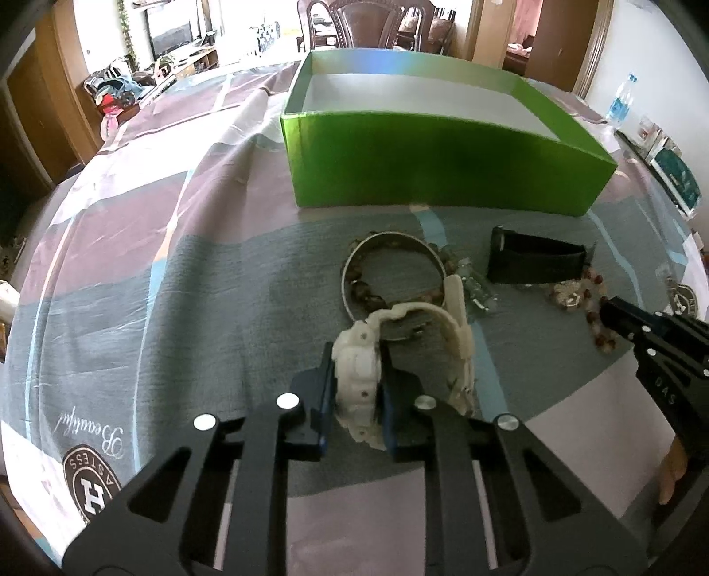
the spot at pixel (x=543, y=145) depth from viewpoint	0.136 metres
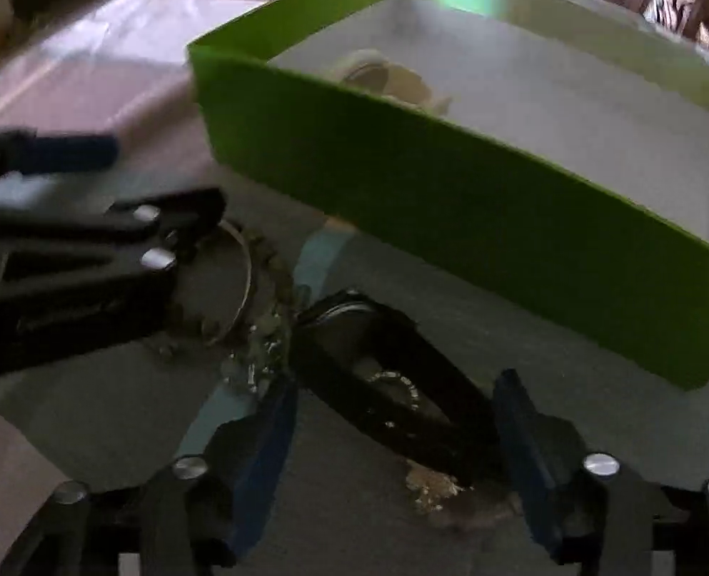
the spot at pixel (x=518, y=61) depth from viewpoint	0.278 metres
